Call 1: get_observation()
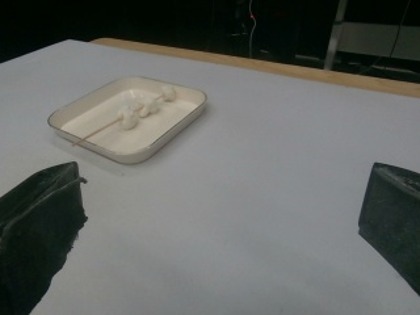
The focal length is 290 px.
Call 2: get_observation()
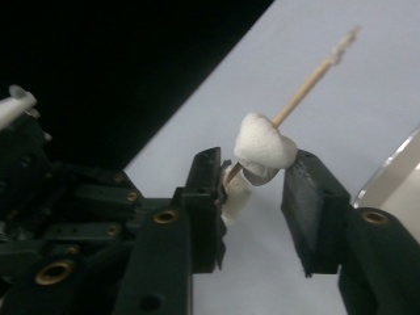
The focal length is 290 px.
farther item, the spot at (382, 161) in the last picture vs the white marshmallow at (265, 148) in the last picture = The spot at (382, 161) in the last picture
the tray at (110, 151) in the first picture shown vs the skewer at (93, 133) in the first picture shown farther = The skewer
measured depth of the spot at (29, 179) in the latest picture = 16.3 cm
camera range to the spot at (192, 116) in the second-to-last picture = 32.1 cm
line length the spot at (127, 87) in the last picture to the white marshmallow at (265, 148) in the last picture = 86.7 cm
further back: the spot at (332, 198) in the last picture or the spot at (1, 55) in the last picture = The spot at (1, 55) in the last picture
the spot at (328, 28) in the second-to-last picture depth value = 159.9 cm
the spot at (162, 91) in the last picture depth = 90.3 cm
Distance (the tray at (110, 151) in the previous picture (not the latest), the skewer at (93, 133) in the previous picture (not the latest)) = 6.7 cm
